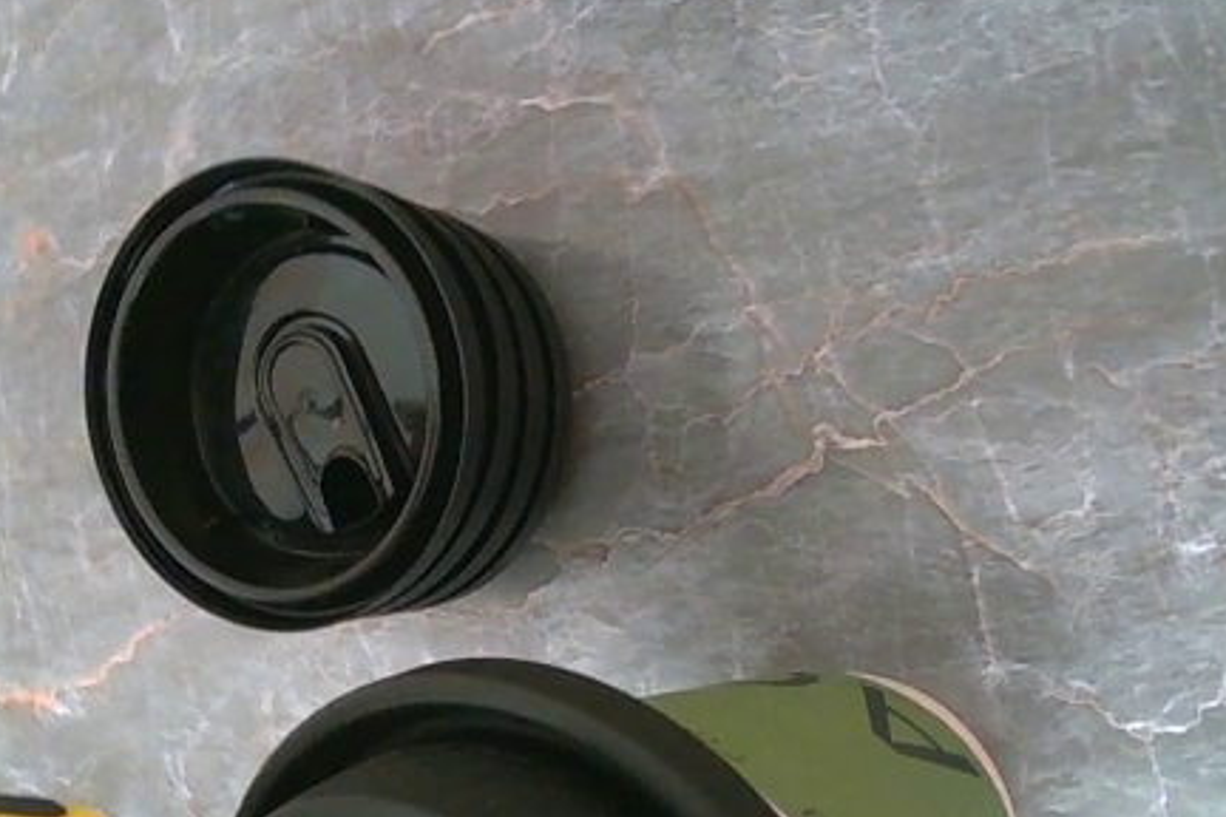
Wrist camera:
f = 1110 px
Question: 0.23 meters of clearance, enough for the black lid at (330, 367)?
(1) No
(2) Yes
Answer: (2) Yes

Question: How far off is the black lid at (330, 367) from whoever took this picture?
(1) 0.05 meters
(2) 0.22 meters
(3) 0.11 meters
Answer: (2) 0.22 meters

